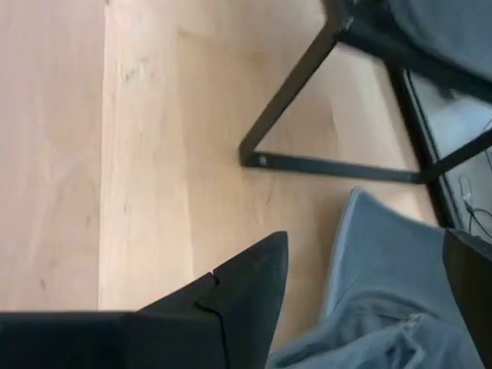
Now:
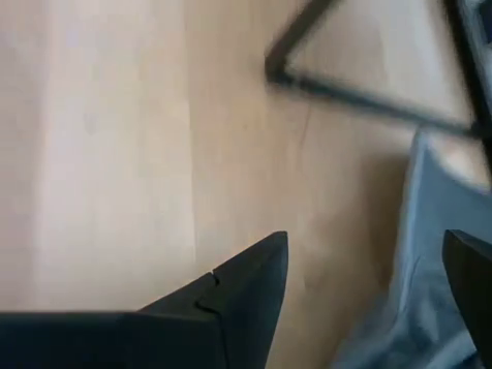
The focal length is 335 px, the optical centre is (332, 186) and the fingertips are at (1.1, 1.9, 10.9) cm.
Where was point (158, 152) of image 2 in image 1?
[168, 222]
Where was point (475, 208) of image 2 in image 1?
[413, 241]
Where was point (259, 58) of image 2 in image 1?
[236, 147]
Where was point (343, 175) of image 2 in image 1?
[301, 224]
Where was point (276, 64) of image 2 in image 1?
[247, 151]
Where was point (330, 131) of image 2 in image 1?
[290, 192]
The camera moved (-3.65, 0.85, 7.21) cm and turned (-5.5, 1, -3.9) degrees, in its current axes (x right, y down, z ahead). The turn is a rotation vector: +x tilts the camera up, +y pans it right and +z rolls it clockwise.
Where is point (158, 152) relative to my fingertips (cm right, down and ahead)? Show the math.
Same point in image 1: (168, 222)
Lens distortion: small
Corrected for the turn = (168, 222) rotated by (5.5, -1, 3.9) degrees = (160, 178)
Shift in y = 178 - 152 = 26 px
Pixels from centre = 178 - 186 = -8 px
Depth = (focal length · move down - pixels from centre · move ahead) / shift = (335 · 0.85 - (-8) · 7.21) / 26 = (284.75 - (-57.68)) / 26 = 342.43 / 26 = 13.2 cm
Right of the camera = (x - centre x) · depth / focal length = (158 - 332) · 13.2 / 335 = -6.9 cm
Down from the camera = (y - centre y) · depth / focal length = (152 - 186) · 13.2 / 335 = -1.3 cm
Offset = (right, down, depth) - fingertips = (-6.9, -1.3, 13.2) - (1.1, 1.9, 10.9) = (-8.0, -3.2, 2.3) cm
Between the fingers? no
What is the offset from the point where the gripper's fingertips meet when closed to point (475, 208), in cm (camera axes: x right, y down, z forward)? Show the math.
Same point in image 1: (413, 241)
Lens distortion: small
Corrected for the turn = (413, 241) rotated by (5.5, -1, 3.9) degrees = (403, 213)
Shift in x = 403 - 475 = -72 px
Pixels from centre = 403 - 332 = 71 px
Depth = (focal length · move right - pixels from centre · move ahead) / shift = (335 · (-3.65) - 71 · 7.21) / (-72) = (-1222.75 - 511.91) / (-72) = -1734.66 / (-72) = 24.1 cm
Right of the camera = (x - centre x) · depth / focal length = (475 - 332) · 24.1 / 335 = 10.3 cm
Down from the camera = (y - centre y) · depth / focal length = (208 - 186) · 24.1 / 335 = 1.6 cm
Offset = (right, down, depth) - fingertips = (10.3, 1.6, 24.1) - (1.1, 1.9, 10.9) = (9.2, -0.3, 13.2) cm
Between the fingers? no
